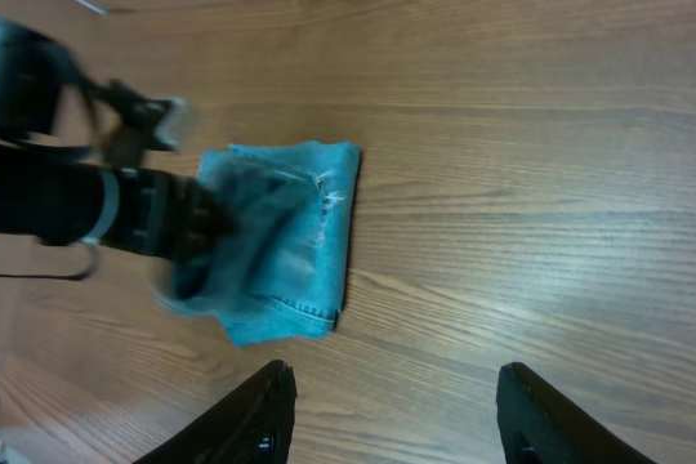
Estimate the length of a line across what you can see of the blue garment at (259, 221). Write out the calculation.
Actual size: about 26.1 cm
Endpoints: (245, 343), (268, 147)
Size in the image = sqrt((268 - 245)^2 + (343 - 147)^2) = 197 px
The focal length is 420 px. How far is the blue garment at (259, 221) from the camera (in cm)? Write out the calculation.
Distance = focal length * actual size / size in the image = 420 * 26.1 / 197 = 55.6 cm
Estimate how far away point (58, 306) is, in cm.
73.0
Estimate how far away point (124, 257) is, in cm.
68.2
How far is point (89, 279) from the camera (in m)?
0.709
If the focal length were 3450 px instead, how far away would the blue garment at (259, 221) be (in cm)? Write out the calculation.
Distance = focal length * actual size / size in the image = 3450 * 26.1 / 197 = 457.1 cm
